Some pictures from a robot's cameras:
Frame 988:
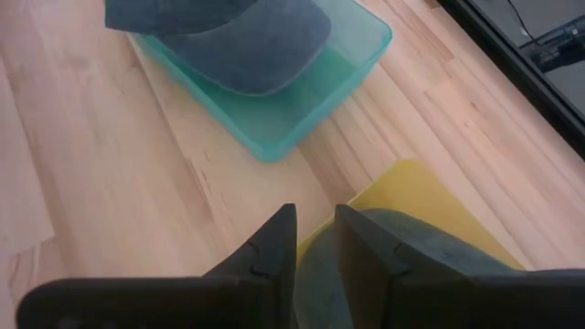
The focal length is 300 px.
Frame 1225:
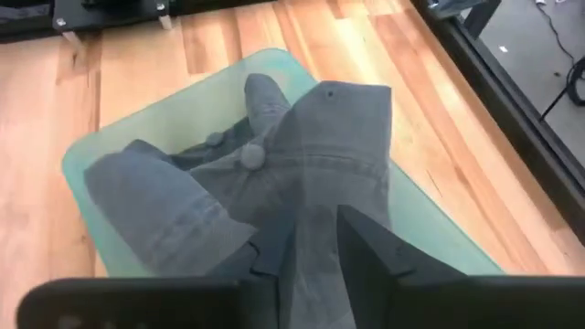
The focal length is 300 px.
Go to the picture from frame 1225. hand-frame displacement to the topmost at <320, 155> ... 0.6 centimeters to the right, then 0.3 centimeters up, then 6.0 centimeters forward
